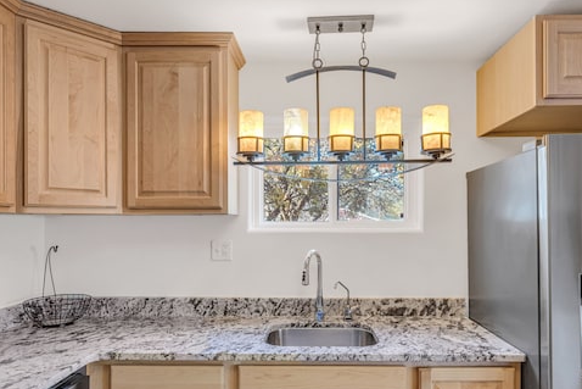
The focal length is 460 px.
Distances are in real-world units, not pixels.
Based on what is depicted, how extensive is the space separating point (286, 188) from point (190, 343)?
101 centimetres

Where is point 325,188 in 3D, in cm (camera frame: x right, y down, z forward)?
(20, -3, 254)

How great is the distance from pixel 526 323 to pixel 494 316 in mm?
316

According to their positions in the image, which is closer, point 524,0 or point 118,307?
point 524,0

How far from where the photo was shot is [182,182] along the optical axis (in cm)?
213

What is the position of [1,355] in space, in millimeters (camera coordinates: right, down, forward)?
(-1095, 613, 1776)

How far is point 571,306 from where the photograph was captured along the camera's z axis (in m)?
1.47

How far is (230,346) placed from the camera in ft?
5.96

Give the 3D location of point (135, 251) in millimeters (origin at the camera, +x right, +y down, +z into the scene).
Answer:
(-827, 309, 2485)

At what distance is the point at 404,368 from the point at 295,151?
101 cm

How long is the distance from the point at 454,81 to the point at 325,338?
1512 millimetres

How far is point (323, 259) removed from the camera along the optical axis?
7.96 ft

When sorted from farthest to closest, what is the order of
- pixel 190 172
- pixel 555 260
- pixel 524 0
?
pixel 190 172 → pixel 524 0 → pixel 555 260

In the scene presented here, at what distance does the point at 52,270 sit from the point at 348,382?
170cm

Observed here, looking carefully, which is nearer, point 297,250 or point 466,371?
point 466,371

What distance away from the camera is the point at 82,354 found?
1.75m

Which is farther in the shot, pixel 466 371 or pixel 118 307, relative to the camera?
pixel 118 307

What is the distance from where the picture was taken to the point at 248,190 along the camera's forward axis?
249cm

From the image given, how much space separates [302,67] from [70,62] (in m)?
1.12

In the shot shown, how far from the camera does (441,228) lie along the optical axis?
7.85 feet

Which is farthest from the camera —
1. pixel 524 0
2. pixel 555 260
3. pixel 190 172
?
pixel 190 172

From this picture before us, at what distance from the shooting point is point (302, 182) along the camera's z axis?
100 inches

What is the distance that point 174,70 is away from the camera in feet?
7.10
